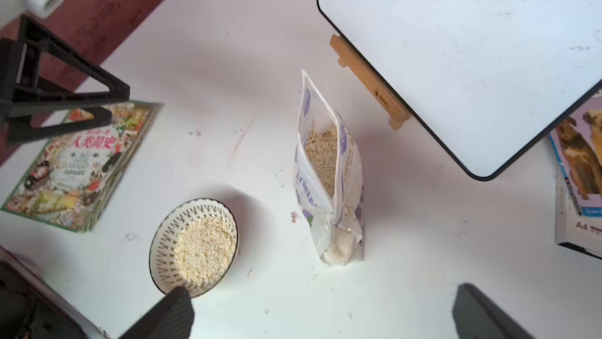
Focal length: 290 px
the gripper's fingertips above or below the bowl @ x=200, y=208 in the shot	below
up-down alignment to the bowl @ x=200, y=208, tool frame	down: 174 mm
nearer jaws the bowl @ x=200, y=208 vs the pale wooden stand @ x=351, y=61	bowl
